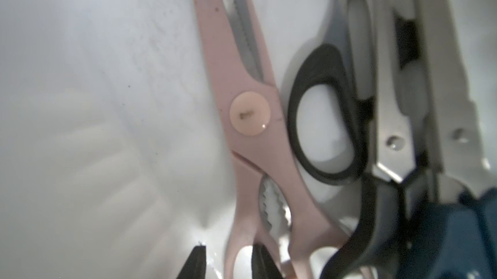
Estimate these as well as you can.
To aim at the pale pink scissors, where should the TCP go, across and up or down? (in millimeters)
right 7 mm, up 68 mm
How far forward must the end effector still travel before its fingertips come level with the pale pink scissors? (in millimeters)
16 mm
